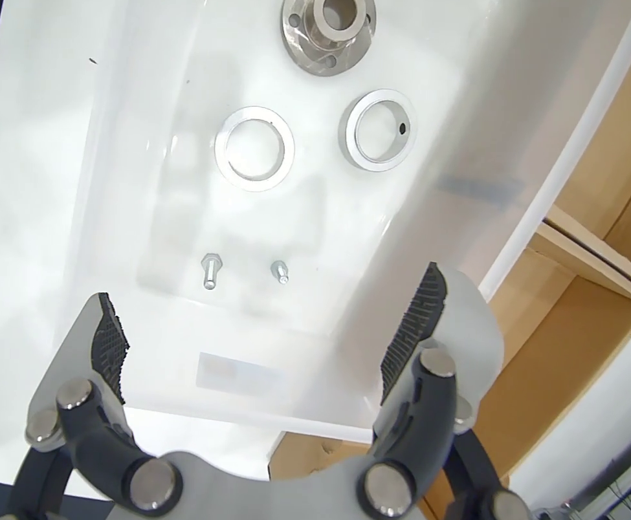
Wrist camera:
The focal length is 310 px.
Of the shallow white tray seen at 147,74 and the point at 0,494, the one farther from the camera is the point at 0,494.
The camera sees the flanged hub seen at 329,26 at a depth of 6.7 inches.
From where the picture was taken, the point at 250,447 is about 12.3 inches away.
